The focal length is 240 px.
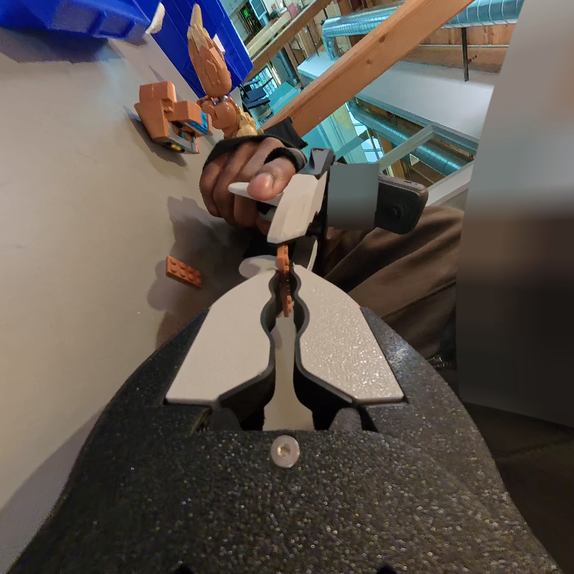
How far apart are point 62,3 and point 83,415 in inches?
9.55

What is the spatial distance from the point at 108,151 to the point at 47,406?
0.19 meters

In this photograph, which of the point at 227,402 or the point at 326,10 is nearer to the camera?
the point at 227,402

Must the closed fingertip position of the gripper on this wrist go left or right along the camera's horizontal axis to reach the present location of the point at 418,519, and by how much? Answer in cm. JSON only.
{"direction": "right", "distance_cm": 2.3}

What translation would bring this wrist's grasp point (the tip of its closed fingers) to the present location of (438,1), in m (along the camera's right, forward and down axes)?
(0.795, 1.120, -1.488)

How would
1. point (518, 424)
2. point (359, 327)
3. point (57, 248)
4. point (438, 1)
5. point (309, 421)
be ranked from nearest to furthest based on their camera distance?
point (359, 327)
point (57, 248)
point (518, 424)
point (309, 421)
point (438, 1)

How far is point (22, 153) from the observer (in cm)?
13.0

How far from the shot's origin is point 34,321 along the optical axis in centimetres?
9.9

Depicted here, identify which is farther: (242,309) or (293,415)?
(293,415)

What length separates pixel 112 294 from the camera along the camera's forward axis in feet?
0.44

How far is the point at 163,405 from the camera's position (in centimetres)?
6.2

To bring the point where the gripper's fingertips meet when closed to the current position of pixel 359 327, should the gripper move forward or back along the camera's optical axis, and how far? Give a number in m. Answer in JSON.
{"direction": "back", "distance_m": 0.058}

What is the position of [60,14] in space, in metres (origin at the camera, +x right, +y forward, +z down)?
(-0.148, 0.158, -0.178)

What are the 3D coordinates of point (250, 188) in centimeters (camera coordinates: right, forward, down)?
(-2.2, 14.1, -5.8)

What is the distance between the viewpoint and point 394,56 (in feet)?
4.59

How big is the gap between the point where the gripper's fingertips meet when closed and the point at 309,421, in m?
0.18

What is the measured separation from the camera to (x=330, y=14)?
15.841 ft

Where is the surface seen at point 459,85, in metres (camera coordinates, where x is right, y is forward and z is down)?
(2.048, 2.852, -2.385)

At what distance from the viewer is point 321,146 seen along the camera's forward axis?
4.74 meters

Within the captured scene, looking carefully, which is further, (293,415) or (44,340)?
(293,415)

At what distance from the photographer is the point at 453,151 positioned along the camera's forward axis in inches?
127.82

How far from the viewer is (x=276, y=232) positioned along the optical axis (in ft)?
0.40

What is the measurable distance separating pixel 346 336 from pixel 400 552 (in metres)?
0.05

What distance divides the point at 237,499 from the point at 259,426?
0.504 feet

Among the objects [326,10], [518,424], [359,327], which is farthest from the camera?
[326,10]

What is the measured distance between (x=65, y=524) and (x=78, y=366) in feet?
0.26

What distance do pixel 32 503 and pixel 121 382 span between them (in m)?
0.05
